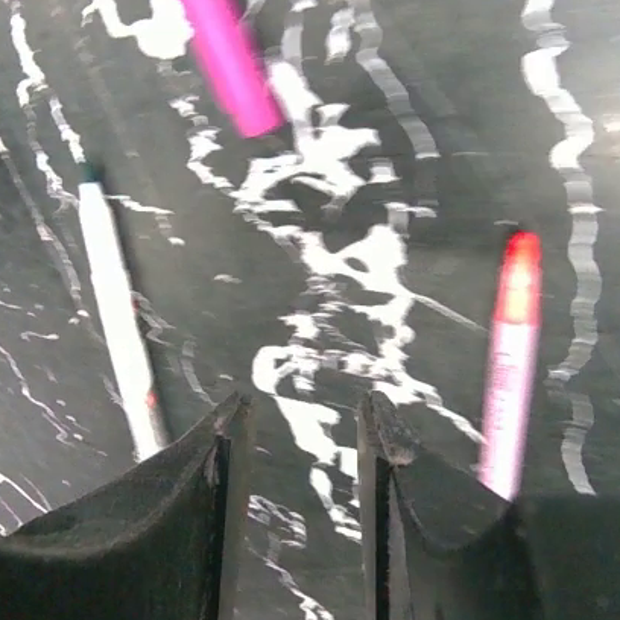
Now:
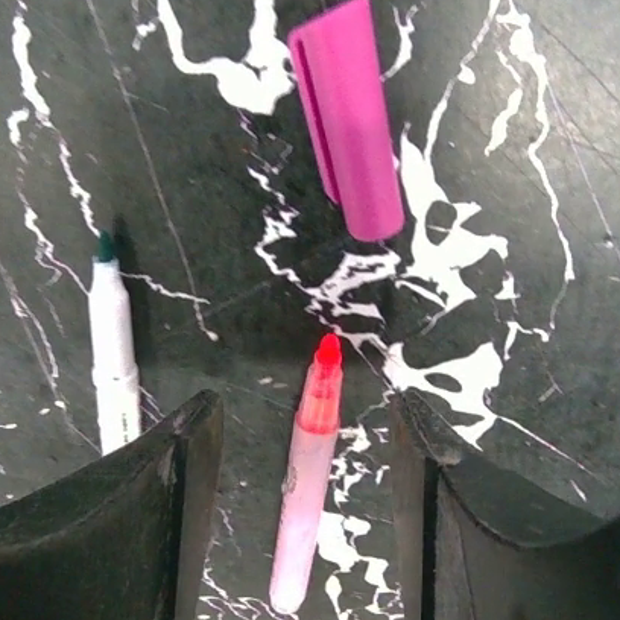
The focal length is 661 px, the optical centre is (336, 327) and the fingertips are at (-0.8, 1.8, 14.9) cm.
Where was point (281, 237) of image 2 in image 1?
[211, 151]
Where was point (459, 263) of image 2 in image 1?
[344, 155]
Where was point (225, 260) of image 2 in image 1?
[173, 176]
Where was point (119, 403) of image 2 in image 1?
[119, 309]
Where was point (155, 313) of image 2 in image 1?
[132, 227]
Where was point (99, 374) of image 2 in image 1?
[96, 280]
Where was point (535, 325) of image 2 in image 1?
[419, 204]
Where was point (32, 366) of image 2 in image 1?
[59, 282]
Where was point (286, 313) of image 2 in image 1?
[224, 215]
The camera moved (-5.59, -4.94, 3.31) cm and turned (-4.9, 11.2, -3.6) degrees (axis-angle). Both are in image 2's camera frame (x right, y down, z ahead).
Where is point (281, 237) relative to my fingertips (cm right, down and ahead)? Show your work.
Same point in image 1: (211, 151)
Lens distortion: small
Without the rotation = (211, 151) rotated by (4.9, -11.2, 3.6) degrees = (79, 64)
Parallax in x = 79 - 281 = -202 px
Pixels from centre = 79 - 336 = -257 px
Depth = (focal length * move right - pixels from centre * move ahead) / parallax = (661 * (-5.59) - (-257) * 3.31) / (-202) = (-3694.99 - (-850.67)) / (-202) = -2844.32 / (-202) = 14.1 cm
Right of the camera = (x - centre x) * depth / focal length = (281 - 336) * 14.1 / 661 = -1.2 cm
Down from the camera = (y - centre y) * depth / focal length = (237 - 327) * 14.1 / 661 = -1.9 cm
From the fingertips = (right, down, depth) - fingertips = (-1.2, -1.9, 14.1) - (-0.8, 1.8, 14.9) = (-0.4, -3.7, -0.8) cm
Between the fingers? no
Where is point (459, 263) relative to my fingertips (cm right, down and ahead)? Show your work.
Same point in image 1: (344, 155)
Lens distortion: small
Without the rotation = (344, 155) rotated by (4.9, -11.2, 3.6) degrees = (225, 86)
Parallax in x = 225 - 459 = -234 px
Pixels from centre = 225 - 336 = -111 px
Depth = (focal length * move right - pixels from centre * move ahead) / parallax = (661 * (-5.59) - (-111) * 3.31) / (-234) = (-3694.99 - (-367.41)) / (-234) = -3327.58 / (-234) = 14.2 cm
Right of the camera = (x - centre x) * depth / focal length = (459 - 336) * 14.2 / 661 = 2.6 cm
Down from the camera = (y - centre y) * depth / focal length = (263 - 327) * 14.2 / 661 = -1.4 cm
From the fingertips = (right, down, depth) - fingertips = (2.6, -1.4, 14.2) - (-0.8, 1.8, 14.9) = (3.4, -3.2, -0.7) cm
Between the fingers? no
